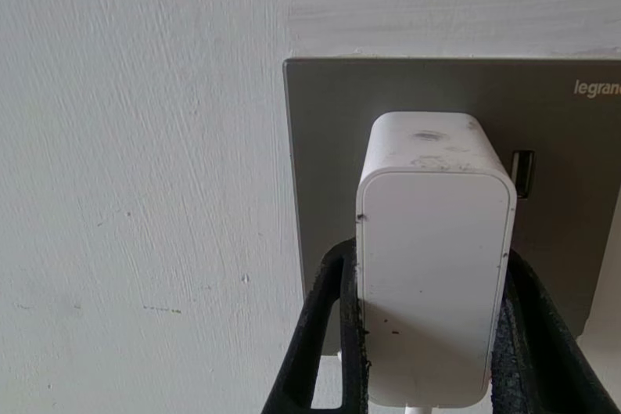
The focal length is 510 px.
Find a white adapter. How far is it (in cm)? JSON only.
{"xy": [434, 257], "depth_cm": 10.1}
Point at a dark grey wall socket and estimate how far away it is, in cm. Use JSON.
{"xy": [580, 186], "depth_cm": 13.6}
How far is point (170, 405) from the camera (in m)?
0.20
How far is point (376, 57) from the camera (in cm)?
12.4
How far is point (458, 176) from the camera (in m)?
0.09
